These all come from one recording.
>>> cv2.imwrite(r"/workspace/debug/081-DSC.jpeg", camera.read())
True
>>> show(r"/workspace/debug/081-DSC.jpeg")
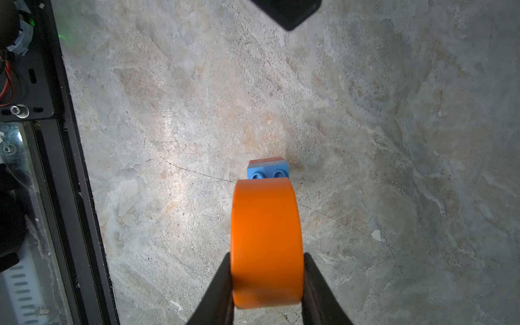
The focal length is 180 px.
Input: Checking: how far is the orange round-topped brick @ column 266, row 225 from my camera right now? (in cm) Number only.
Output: 8.2
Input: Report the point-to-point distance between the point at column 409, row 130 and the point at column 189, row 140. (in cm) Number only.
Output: 31.0
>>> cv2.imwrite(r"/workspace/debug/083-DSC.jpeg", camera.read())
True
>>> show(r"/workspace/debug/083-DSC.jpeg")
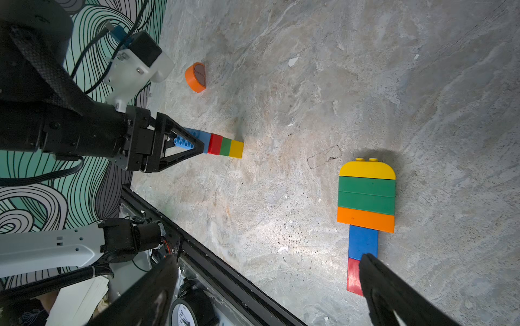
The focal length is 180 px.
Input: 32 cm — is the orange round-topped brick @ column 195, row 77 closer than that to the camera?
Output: no
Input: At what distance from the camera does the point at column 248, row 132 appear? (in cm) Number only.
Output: 38.4
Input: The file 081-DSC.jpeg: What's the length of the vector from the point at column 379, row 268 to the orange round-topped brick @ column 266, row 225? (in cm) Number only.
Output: 30.4
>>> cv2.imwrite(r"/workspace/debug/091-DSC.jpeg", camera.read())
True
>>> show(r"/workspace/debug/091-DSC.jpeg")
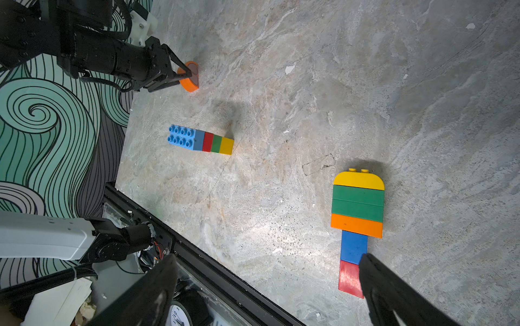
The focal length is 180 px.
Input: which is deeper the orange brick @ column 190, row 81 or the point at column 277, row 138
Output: orange brick @ column 190, row 81
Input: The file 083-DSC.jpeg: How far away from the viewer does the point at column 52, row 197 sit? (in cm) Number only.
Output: 55.2
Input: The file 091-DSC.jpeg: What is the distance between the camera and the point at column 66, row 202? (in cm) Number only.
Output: 58.6
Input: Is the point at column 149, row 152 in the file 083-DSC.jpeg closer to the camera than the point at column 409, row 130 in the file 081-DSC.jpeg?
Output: yes
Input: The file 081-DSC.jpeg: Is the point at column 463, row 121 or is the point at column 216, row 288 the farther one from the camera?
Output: point at column 463, row 121
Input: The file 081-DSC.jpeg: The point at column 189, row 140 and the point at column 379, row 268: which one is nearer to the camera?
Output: point at column 189, row 140
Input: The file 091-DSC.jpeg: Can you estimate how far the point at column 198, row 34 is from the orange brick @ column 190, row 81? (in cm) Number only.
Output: 13.6
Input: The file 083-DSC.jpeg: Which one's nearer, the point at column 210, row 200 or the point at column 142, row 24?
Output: point at column 210, row 200
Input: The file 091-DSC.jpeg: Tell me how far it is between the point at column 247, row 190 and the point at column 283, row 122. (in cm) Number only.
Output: 14.6
